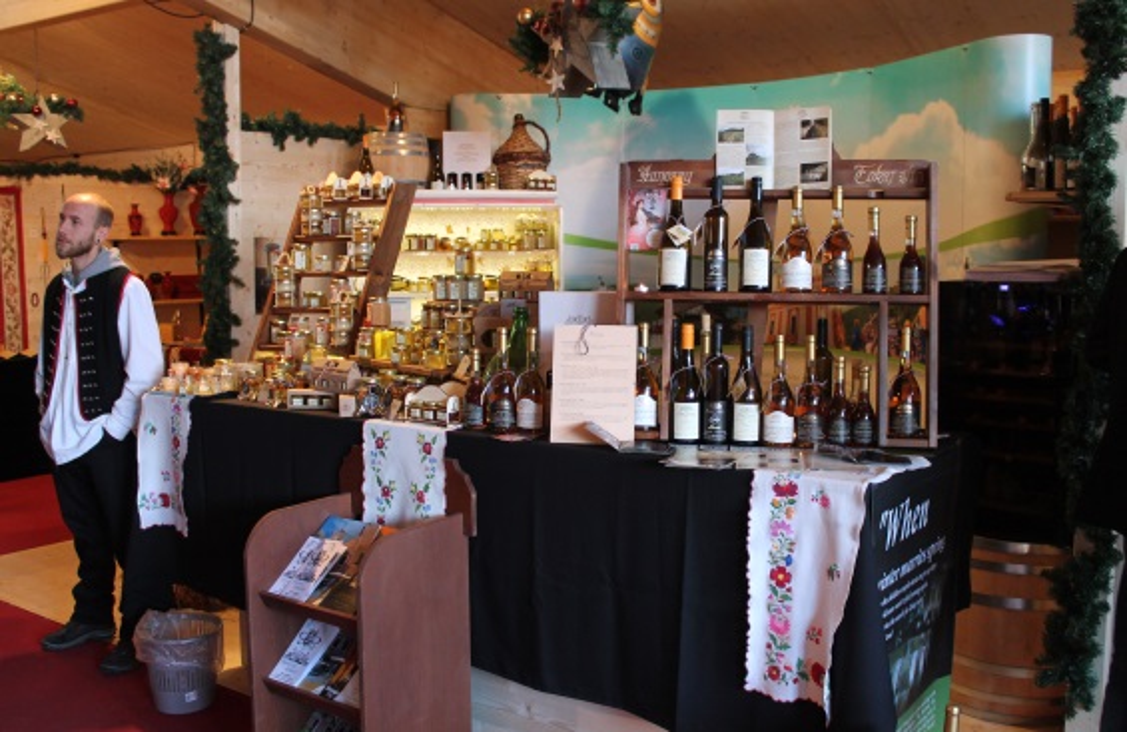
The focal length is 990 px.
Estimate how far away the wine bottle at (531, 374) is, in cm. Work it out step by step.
Edge pixels: (530, 327), (530, 434)
Physical size: about 32.5 cm
Size in the image = 434 - 327 = 107 px
Depth = focal length * physical size / size in the image = 990 * 32.5 / 107 = 300.7 cm
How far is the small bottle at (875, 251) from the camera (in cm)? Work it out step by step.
Edge pixels: (874, 206), (874, 294)
Physical size: about 24.7 cm
Size in the image = 294 - 206 = 88 px
Depth = focal length * physical size / size in the image = 990 * 24.7 / 88 = 277.9 cm
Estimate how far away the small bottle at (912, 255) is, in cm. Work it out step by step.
Edge pixels: (912, 214), (912, 294)
Physical size: about 22.3 cm
Size in the image = 294 - 214 = 80 px
Depth = focal length * physical size / size in the image = 990 * 22.3 / 80 = 276.0 cm
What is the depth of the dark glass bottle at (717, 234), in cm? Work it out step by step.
Edge pixels: (716, 176), (715, 292)
Physical size: about 33.2 cm
Size in the image = sqrt((716 - 715)^2 + (292 - 176)^2) = 116 px
Depth = focal length * physical size / size in the image = 990 * 33.2 / 116 = 283.3 cm
